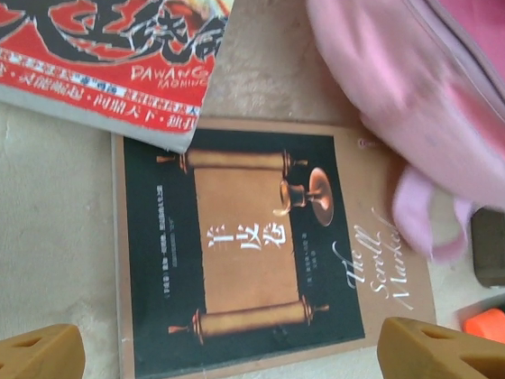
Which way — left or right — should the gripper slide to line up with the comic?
left
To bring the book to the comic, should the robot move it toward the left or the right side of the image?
left
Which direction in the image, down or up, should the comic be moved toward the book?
down
